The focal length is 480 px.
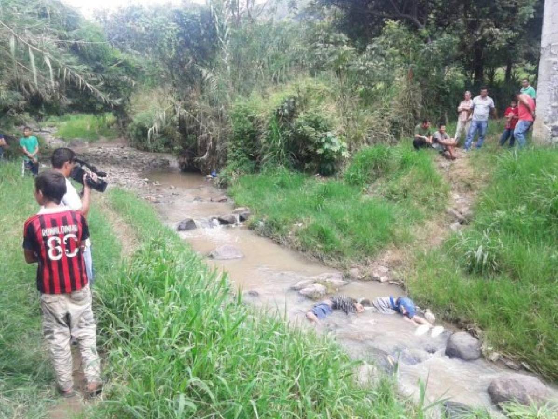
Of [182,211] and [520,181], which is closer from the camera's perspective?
[520,181]

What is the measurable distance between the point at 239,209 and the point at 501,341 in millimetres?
7076

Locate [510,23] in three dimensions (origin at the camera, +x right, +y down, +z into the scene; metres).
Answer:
(6.36, -5.14, 13.25)

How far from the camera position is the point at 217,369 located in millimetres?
3271

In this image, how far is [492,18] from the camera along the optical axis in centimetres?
1347

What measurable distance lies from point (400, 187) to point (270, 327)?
22.4 feet

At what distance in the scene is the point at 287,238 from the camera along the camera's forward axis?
970cm

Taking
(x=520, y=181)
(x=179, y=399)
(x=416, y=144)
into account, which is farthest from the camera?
(x=416, y=144)

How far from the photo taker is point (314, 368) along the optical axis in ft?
11.8

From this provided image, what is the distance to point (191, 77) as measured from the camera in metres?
15.8

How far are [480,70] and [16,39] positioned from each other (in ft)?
44.0

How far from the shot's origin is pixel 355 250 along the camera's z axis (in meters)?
8.64

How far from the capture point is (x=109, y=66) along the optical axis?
1595 centimetres

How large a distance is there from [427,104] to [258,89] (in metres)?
5.15

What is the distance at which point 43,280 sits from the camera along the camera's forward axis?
3.45 meters

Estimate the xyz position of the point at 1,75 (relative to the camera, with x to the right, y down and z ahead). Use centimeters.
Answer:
(-414, -201, 719)

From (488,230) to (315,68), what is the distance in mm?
7919

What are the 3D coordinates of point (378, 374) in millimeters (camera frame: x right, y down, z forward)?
(897, 1489, 4352)

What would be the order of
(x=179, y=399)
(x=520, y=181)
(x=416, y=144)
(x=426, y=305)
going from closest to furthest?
(x=179, y=399), (x=426, y=305), (x=520, y=181), (x=416, y=144)

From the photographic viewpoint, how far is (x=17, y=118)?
16.1 m

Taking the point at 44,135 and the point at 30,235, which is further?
the point at 44,135

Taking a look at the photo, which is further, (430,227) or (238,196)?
(238,196)

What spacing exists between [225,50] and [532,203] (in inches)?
412
